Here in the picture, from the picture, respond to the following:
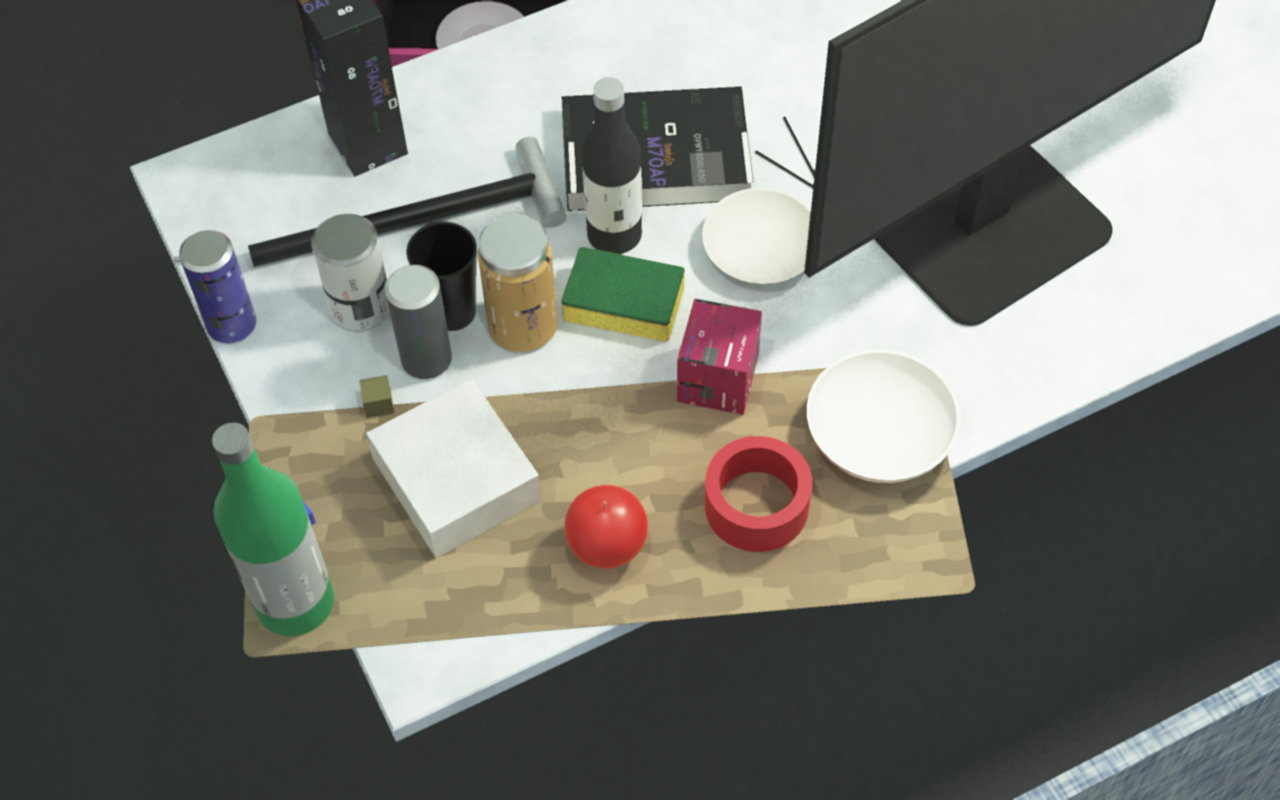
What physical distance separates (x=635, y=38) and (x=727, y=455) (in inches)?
23.64

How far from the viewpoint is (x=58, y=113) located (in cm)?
294.7

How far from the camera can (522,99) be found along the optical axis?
6.855 feet

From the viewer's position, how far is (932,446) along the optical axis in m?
1.82

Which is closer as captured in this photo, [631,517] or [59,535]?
[631,517]

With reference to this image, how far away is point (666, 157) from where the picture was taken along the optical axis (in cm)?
200.0

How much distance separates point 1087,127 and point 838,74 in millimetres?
609

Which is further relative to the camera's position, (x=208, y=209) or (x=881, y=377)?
(x=208, y=209)

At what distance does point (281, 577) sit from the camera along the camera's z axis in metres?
1.64

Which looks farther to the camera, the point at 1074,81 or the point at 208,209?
the point at 208,209

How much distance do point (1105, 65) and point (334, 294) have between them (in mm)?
811

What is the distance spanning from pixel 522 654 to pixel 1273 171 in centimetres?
98.8

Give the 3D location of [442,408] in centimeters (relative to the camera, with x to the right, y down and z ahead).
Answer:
(-19.4, 0.8, 180.7)

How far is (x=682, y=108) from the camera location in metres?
2.04

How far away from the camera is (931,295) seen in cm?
192.7

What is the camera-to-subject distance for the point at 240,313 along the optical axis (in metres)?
1.88

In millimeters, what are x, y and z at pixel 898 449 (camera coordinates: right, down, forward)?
(258, 49, 1831)

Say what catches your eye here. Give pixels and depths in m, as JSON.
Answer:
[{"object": "monitor", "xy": [971, 129], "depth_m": 1.766}]
